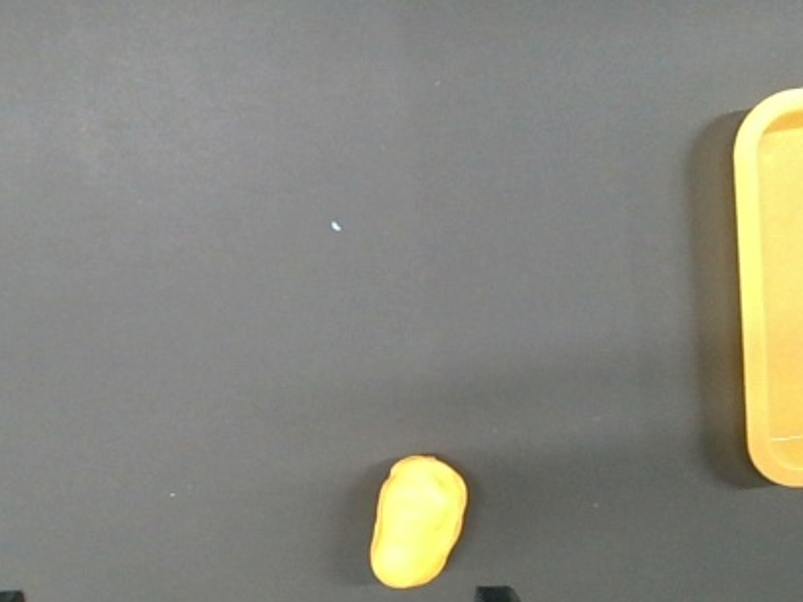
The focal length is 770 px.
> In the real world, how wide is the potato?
Around 0.060 m
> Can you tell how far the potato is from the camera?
Around 0.511 m
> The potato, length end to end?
Around 0.093 m
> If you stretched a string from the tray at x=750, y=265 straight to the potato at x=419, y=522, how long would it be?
Around 0.277 m
